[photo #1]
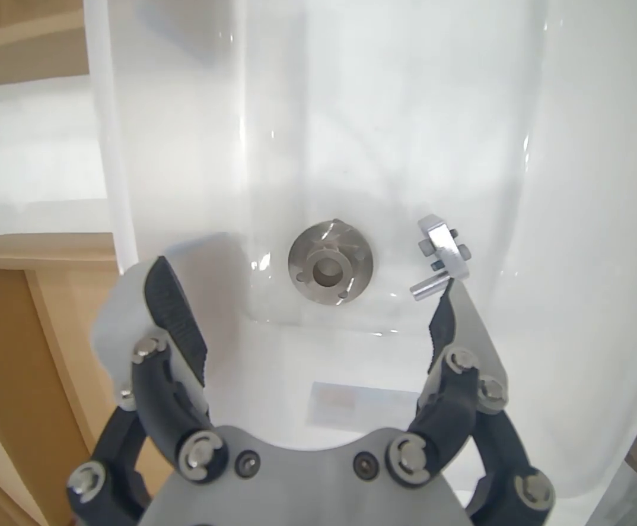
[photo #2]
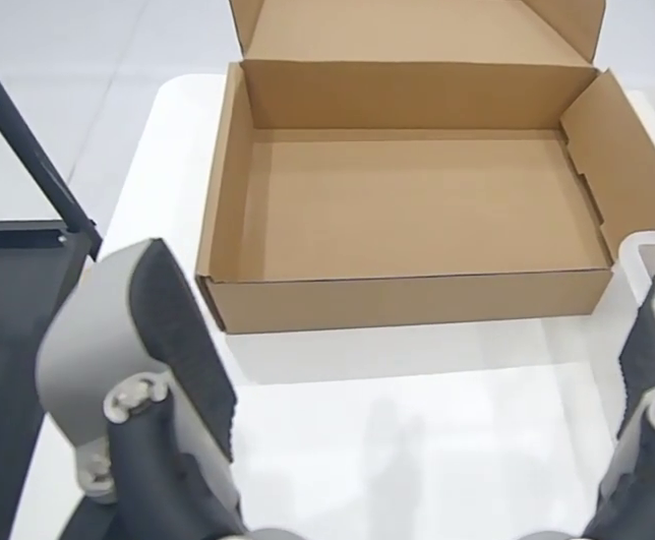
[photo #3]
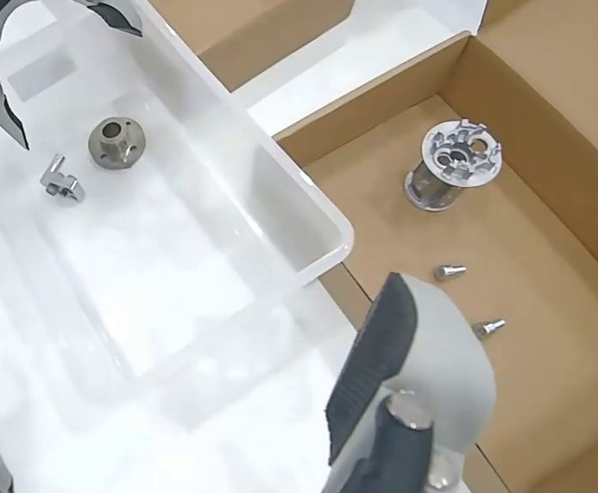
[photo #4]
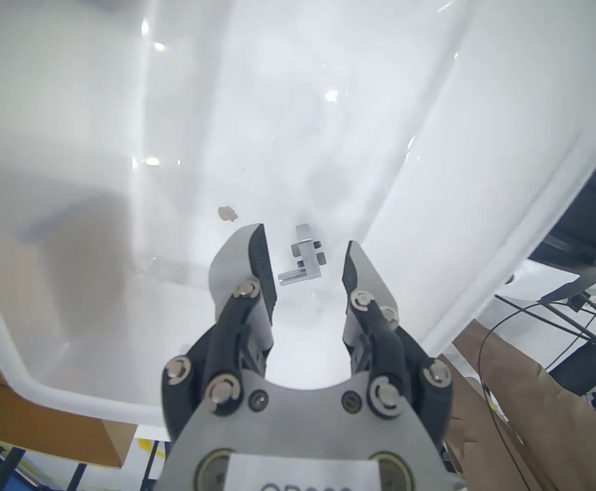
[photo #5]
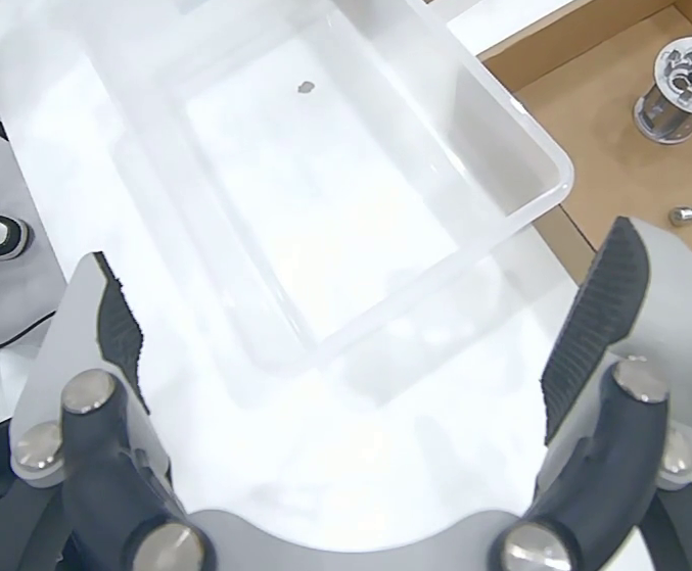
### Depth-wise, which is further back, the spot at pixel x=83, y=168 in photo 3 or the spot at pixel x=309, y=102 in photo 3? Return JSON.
{"estimate": "spot at pixel x=309, y=102 in photo 3"}

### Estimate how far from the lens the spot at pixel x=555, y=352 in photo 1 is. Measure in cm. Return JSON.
{"estimate_cm": 19.4}

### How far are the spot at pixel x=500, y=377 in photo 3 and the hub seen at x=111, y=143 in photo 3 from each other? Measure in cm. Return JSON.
{"estimate_cm": 37.5}

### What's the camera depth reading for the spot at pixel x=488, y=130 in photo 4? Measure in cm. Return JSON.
{"estimate_cm": 14.6}

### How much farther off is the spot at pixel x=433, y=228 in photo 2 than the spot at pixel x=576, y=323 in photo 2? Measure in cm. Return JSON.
{"estimate_cm": 5.6}

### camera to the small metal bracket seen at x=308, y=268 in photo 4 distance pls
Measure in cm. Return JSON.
{"estimate_cm": 16.8}

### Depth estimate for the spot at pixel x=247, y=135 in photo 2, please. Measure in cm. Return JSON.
{"estimate_cm": 41.3}

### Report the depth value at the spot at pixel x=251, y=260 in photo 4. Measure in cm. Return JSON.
{"estimate_cm": 10.3}

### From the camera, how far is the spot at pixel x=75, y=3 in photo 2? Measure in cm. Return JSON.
{"estimate_cm": 167.0}

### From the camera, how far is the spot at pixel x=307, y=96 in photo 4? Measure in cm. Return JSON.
{"estimate_cm": 13.0}

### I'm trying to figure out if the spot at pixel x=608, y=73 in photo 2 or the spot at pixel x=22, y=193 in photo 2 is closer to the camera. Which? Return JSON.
{"estimate": "spot at pixel x=608, y=73 in photo 2"}

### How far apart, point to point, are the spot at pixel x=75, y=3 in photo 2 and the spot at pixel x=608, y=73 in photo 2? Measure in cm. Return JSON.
{"estimate_cm": 183.1}

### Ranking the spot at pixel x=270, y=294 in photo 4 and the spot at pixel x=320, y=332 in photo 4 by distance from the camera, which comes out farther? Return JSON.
{"estimate": "spot at pixel x=320, y=332 in photo 4"}

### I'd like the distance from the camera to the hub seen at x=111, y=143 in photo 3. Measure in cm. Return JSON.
{"estimate_cm": 35.8}

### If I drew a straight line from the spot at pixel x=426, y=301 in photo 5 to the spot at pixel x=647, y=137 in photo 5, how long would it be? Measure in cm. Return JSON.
{"estimate_cm": 20.2}

